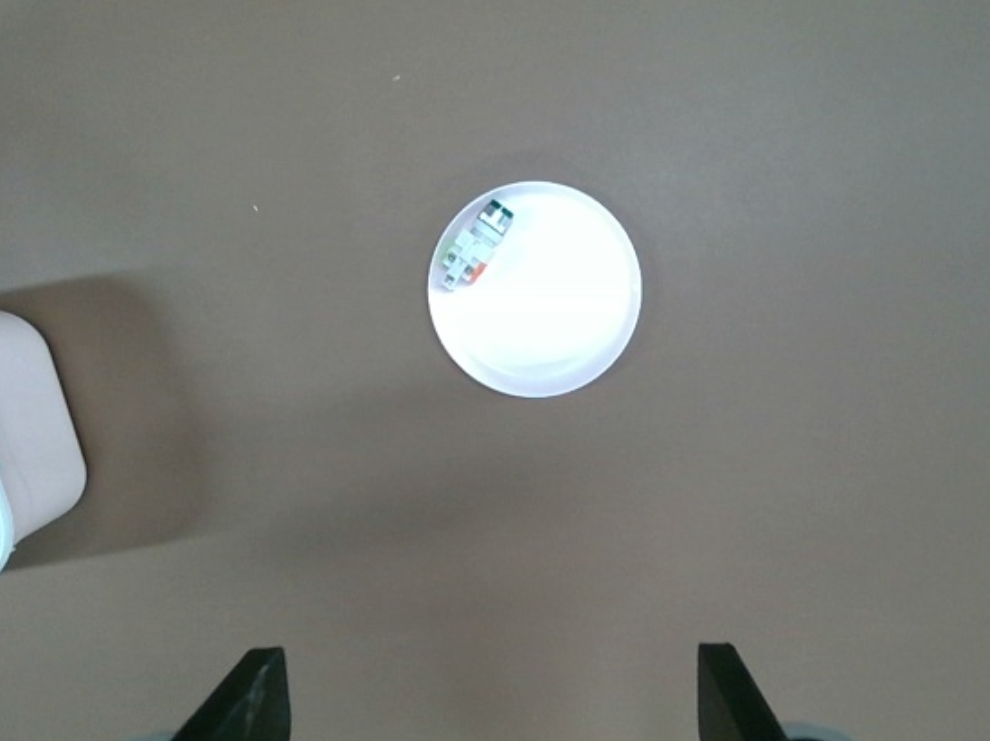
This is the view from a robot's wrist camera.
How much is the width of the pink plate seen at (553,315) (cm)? 19cm
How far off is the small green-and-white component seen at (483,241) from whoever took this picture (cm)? 58cm
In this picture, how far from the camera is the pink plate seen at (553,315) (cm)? 62cm
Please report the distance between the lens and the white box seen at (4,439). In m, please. 0.54m
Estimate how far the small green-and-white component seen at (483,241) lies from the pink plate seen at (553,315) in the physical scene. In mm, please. 91mm
